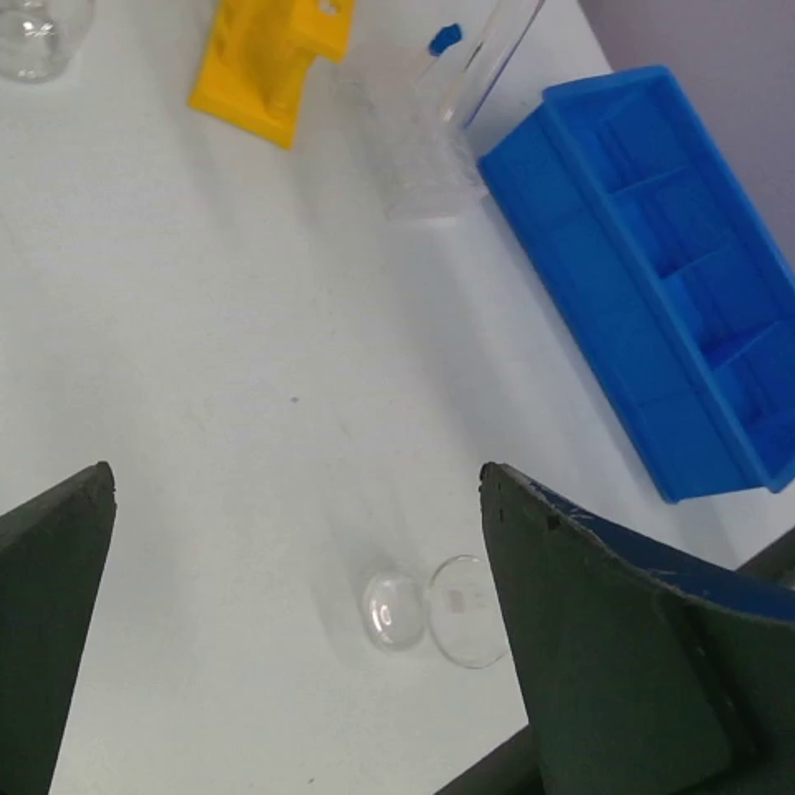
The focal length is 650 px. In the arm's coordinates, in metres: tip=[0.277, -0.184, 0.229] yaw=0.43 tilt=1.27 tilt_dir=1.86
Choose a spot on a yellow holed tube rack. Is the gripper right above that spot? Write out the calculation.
Yellow holed tube rack: pixel (265, 42)
Going straight down, the gripper lands at: (125, 573)
Error right in the picture ≈ 0.052 m
Error up in the picture ≈ 0.345 m
Picture right, in the arm's axes = (cos(yaw), sin(yaw)) = (cos(0.43), sin(0.43)) = (0.909, 0.417)
Picture up, in the arm's axes = (-sin(yaw), cos(yaw)) = (-0.417, 0.909)
Move = error right × picture right + error up × picture up = 0.052 × (0.909, 0.417) + 0.345 × (-0.417, 0.909) = (-0.097, 0.335) m
Target = tip + move = (0.277, -0.184) + (-0.097, 0.335) = (0.180, 0.151) m
Distance to move = √((-0.097)² + 0.335²) = 0.349 m
Lined up (within 0.02 m)? 0.349 ≥ 0.02, so no
